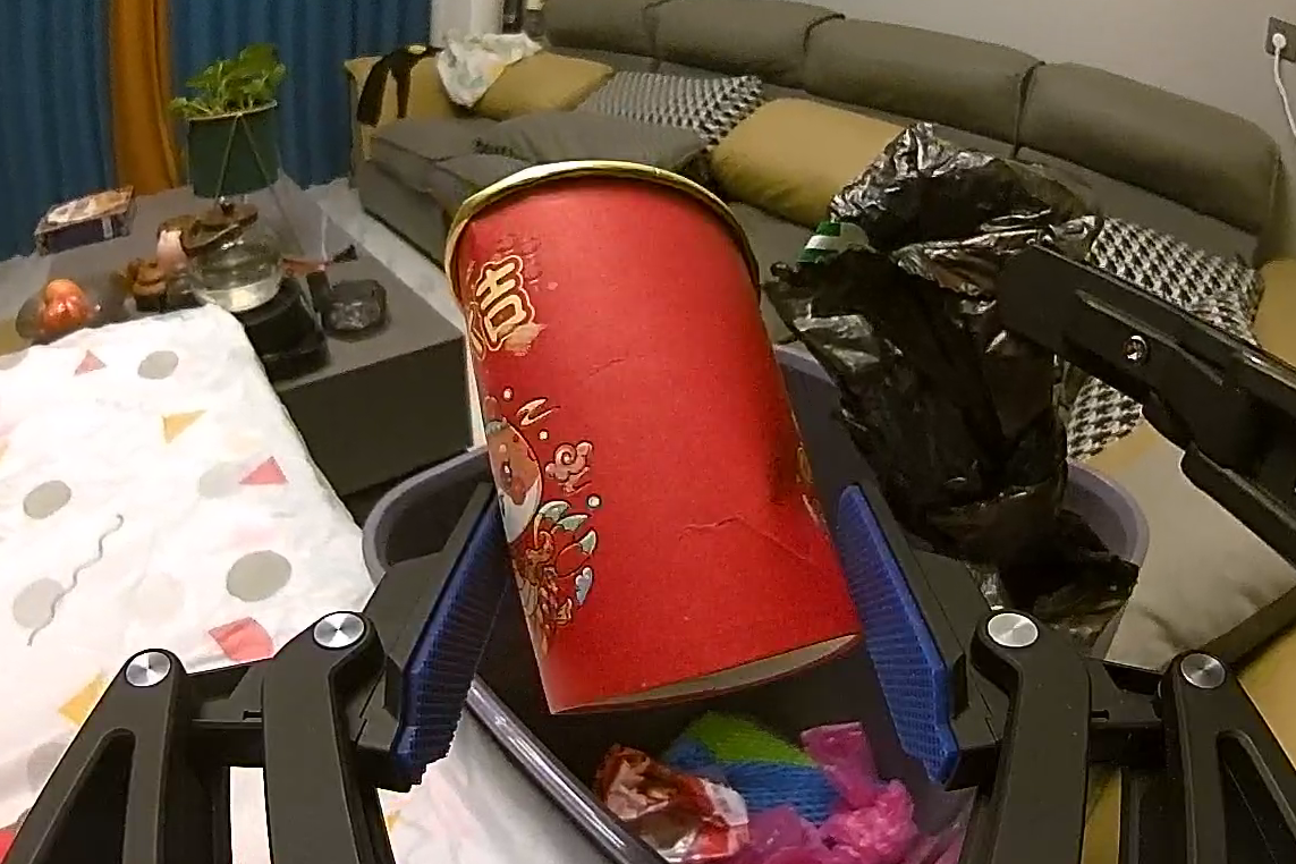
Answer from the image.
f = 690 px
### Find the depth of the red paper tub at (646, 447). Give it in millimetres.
That's 89 millimetres.

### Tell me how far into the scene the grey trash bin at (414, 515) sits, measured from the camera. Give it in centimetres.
23.2 centimetres.

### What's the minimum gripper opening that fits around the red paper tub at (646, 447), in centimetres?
Around 4.5 centimetres, I'd say.

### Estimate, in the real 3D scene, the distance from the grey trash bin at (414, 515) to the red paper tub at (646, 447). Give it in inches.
Straight line: 7.0 inches.

